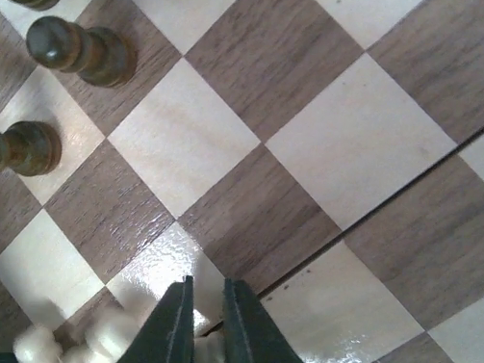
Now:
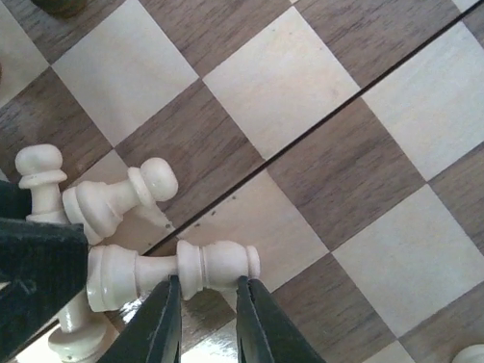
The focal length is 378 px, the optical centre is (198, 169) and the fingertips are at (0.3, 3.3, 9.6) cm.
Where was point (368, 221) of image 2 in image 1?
[473, 298]
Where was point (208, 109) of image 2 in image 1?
[273, 176]
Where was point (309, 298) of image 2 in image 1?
out of view
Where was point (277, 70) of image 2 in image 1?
[351, 129]
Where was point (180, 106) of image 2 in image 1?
[242, 174]
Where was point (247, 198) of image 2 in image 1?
[323, 272]
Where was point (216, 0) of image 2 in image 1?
[275, 54]
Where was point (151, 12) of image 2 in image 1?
[203, 75]
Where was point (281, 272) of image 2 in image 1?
[367, 351]
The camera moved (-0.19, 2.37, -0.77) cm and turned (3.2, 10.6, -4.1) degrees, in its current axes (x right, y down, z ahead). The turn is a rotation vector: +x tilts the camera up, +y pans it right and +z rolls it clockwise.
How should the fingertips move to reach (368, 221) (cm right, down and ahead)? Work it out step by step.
Same point in image 1: (473, 298)
Lens distortion: small
With the camera's turn undone = (473, 298) rotated by (-3.2, -10.6, 4.1) degrees = (373, 323)
Disparity in y = 323 - 221 = 102 px
Pixels from centre = 323 - 169 = 154 px
Depth = (focal length * move down - pixels from centre * move ahead) / disparity = (378 * 2.37 - 154 * (-0.77)) / 102 = (895.86 - (-118.58)) / 102 = 1014.44 / 102 = 9.9 cm
Right of the camera = (x - centre x) * depth / focal length = (368 - 198) * 9.9 / 378 = 4.5 cm
Down from the camera = (y - centre y) * depth / focal length = (221 - 169) * 9.9 / 378 = 1.4 cm
Offset = (right, down, depth) - fingertips = (4.5, 1.4, 9.9) - (0.3, 3.3, 9.6) = (4.2, -1.9, 0.3) cm
Between the fingers? maybe
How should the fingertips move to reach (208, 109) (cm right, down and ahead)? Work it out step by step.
Same point in image 1: (273, 176)
Lens distortion: small
With the camera's turn undone = (273, 176) rotated by (-3.2, -10.6, 4.1) degrees = (201, 200)
Disparity in y = 200 - 109 = 91 px
Pixels from centre = 200 - 169 = 31 px
Depth = (focal length * move down - pixels from centre * move ahead) / disparity = (378 * 2.37 - 31 * (-0.77)) / 91 = (895.86 - (-23.87)) / 91 = 919.73 / 91 = 10.1 cm
Right of the camera = (x - centre x) * depth / focal length = (208 - 198) * 10.1 / 378 = 0.3 cm
Down from the camera = (y - centre y) * depth / focal length = (109 - 169) * 10.1 / 378 = -1.6 cm
Offset = (right, down, depth) - fingertips = (0.3, -1.6, 10.1) - (0.3, 3.3, 9.6) = (0.0, -4.9, 0.5) cm
Between the fingers? no
